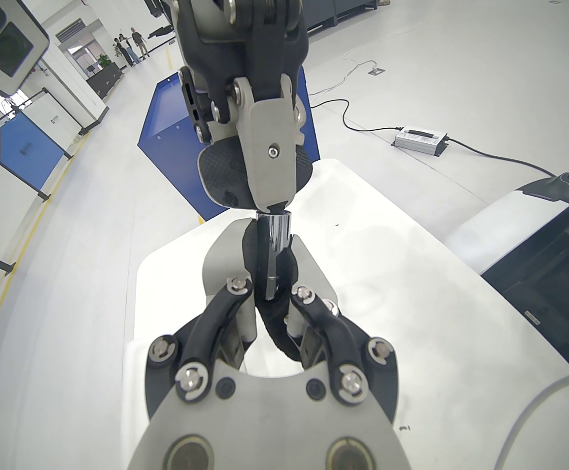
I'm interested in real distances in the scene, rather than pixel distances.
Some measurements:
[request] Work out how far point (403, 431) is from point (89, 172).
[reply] 4.345 meters
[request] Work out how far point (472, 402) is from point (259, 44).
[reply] 0.382 meters
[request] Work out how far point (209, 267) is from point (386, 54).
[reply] 3.187 meters
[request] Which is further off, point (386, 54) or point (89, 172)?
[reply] Point (89, 172)
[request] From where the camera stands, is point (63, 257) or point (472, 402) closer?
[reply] Point (472, 402)
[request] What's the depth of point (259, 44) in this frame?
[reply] 0.068 meters
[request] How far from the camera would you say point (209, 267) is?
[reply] 0.093 meters
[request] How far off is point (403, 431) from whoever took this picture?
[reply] 0.232 meters
